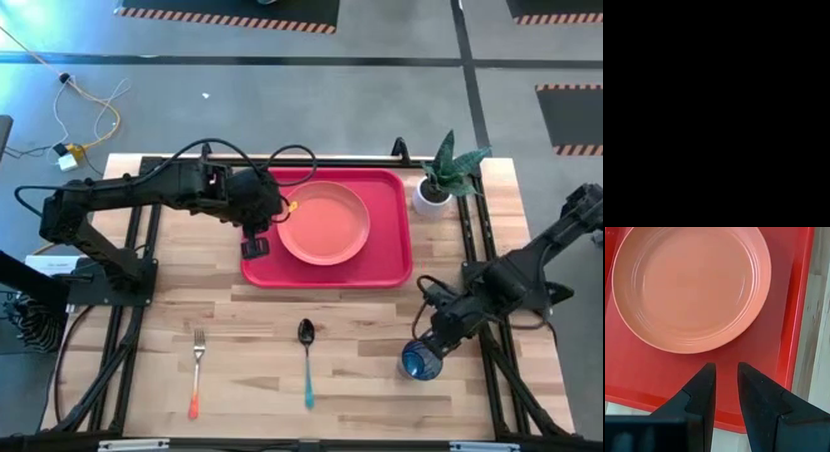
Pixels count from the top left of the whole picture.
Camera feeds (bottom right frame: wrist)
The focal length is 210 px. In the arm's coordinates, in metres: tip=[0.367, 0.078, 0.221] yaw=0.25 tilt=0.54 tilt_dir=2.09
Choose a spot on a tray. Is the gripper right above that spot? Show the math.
Tray: at (796, 314)
Where the gripper would land: (739, 373)
Error right in the image ~ 0.086 m
Error up in the image ~ 0.084 m
Image right, in the arm's axes = (cos(yaw), sin(yaw)) = (cos(0.25), sin(0.25)) = (0.969, 0.247)
Image up, in the arm's axes = (-sin(yaw), cos(yaw)) = (-0.247, 0.969)
Move = error right * image right + error up * image up = 0.086 * (0.969, 0.247) + 0.084 * (-0.247, 0.969) = (0.063, 0.103) m
New position = tip + move = (0.367, 0.078) + (0.063, 0.103) = (0.430, 0.181) m
Length of the move = sqrt(0.063**2 + 0.103**2) = 0.121 m
Lined up (within 0.02 m)? 0.121 >= 0.02, so no
